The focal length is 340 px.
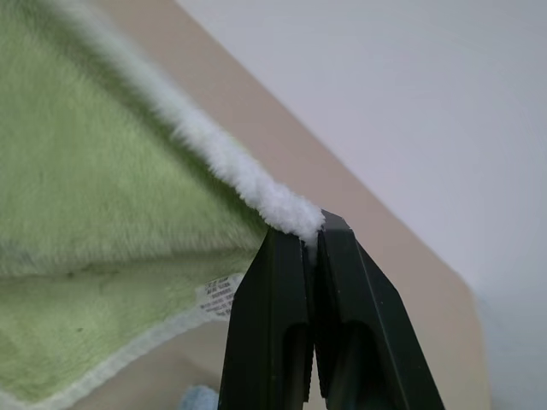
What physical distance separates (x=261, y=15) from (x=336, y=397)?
0.568 metres

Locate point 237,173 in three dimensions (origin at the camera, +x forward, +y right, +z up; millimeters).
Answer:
(82, -8, 8)

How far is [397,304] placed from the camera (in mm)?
66

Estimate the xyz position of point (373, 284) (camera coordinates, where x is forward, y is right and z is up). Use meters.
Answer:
(0.069, 0.021, -0.016)

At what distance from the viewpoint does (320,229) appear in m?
0.077

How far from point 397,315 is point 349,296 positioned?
0.010 meters

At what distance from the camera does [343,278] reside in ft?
0.218

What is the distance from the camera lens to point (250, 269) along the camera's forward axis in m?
0.070

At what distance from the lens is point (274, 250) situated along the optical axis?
70mm

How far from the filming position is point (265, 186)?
8.1 cm

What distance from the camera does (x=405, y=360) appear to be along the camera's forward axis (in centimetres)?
5.8

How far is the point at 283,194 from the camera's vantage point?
8.0 cm

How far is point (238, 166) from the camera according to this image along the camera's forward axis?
82mm

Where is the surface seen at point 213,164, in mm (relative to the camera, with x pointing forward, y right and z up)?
(82, -14, 10)
